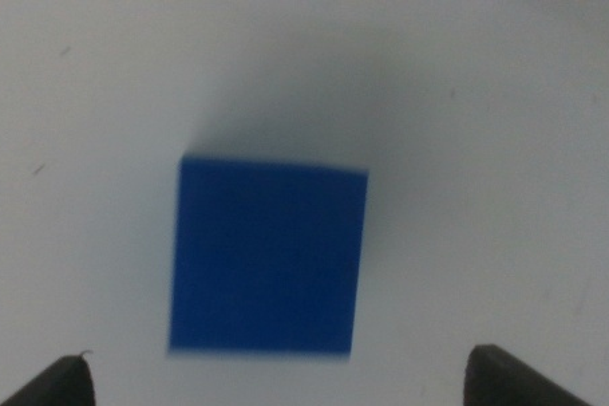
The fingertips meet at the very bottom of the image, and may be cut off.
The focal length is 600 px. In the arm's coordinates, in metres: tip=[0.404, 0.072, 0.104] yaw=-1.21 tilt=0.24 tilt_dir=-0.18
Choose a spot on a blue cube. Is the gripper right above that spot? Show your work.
Blue cube: pixel (268, 257)
Where the gripper would land: (257, 325)
Gap right in the image ≈ 0.004 m
Gap up in the image ≈ 0.018 m
Image right, in the arm's axes = (cos(yaw), sin(yaw)) = (cos(-1.21), sin(-1.21)) = (0.353, -0.936)
Image up, in the arm's axes = (-sin(yaw), cos(yaw)) = (0.936, 0.353)
Move = gap right * image right + gap up * image up = 0.004 * (0.353, -0.936) + 0.018 * (0.936, 0.353) = (0.018, 0.003) m
Target = tip + move = (0.404, 0.072) + (0.018, 0.003) = (0.422, 0.075) m
Length of the move = sqrt(0.018^2 + 0.003^2) = 0.018 m
Lined up (within 0.02 m)? 0.018 < 0.02, so yes
